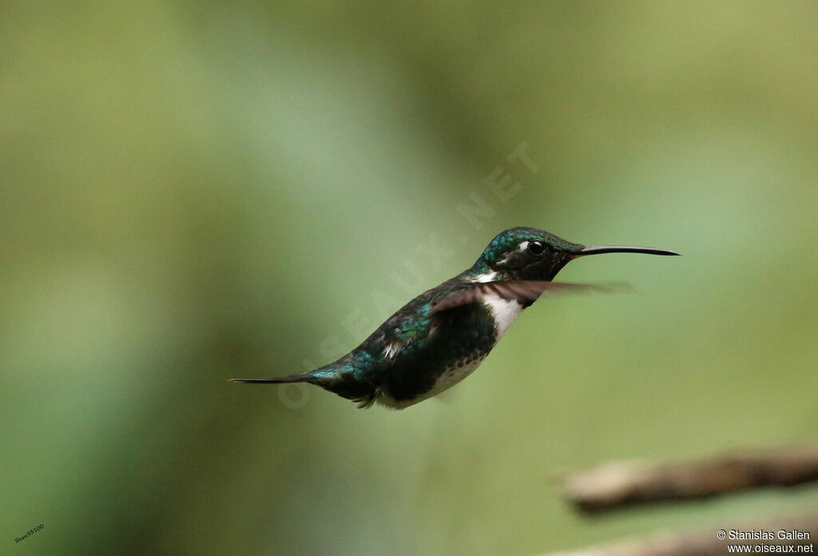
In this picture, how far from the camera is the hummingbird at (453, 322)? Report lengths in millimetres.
212 mm
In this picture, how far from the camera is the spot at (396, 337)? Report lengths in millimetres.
215 mm
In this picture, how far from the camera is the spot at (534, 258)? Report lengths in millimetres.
212 mm
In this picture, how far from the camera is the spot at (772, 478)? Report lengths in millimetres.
230 mm
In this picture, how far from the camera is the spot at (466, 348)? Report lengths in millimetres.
210 mm
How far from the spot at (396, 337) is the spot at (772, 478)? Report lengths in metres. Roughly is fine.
0.08 m
